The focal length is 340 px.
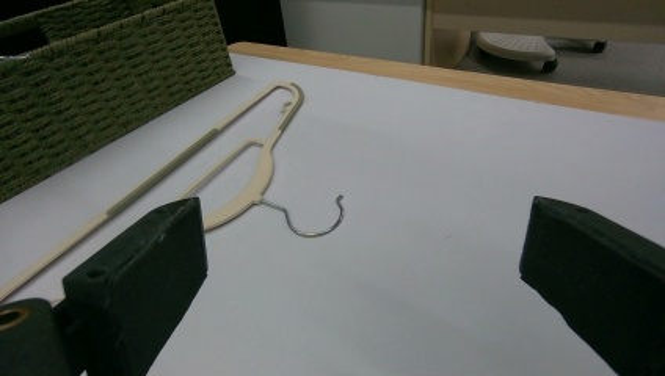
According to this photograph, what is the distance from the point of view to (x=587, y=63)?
1.63m

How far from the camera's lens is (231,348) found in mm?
209

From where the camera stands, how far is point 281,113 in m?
0.42

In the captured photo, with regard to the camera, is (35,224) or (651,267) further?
(35,224)

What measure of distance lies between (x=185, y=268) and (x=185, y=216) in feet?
0.04

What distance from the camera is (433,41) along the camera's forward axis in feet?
4.75

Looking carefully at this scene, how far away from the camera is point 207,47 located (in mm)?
490

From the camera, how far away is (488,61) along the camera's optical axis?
1.78 metres

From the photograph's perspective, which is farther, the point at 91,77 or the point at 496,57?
the point at 496,57

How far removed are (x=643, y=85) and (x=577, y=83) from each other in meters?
0.23

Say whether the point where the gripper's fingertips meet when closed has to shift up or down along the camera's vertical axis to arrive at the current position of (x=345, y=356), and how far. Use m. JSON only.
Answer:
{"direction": "down", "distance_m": 0.091}

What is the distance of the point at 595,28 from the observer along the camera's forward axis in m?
1.10

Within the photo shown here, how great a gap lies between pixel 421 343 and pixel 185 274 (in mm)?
161

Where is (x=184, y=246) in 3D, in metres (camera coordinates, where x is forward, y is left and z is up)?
(0.079, 0.034, -0.014)

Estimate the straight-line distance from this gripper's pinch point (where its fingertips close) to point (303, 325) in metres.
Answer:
0.13

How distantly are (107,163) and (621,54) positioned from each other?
2180mm

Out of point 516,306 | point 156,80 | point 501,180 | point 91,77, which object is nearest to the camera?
point 516,306

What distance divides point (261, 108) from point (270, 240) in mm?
226

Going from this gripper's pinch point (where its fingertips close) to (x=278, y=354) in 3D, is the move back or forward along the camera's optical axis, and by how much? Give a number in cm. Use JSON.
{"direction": "forward", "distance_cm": 9.0}

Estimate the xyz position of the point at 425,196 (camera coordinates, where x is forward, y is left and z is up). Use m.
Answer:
(0.284, -0.078, -0.008)

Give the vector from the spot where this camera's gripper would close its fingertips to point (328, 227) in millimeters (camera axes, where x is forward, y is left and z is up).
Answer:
(161, 12, -26)

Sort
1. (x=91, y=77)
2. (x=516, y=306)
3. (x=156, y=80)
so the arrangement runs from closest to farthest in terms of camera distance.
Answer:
(x=516, y=306) → (x=91, y=77) → (x=156, y=80)

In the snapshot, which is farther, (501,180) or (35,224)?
(35,224)

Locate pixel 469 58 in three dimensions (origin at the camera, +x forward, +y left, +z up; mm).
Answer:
(1829, -742, 695)

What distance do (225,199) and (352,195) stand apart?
0.12 metres

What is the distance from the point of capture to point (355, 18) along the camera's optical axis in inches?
60.33

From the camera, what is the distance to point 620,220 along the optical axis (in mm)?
239
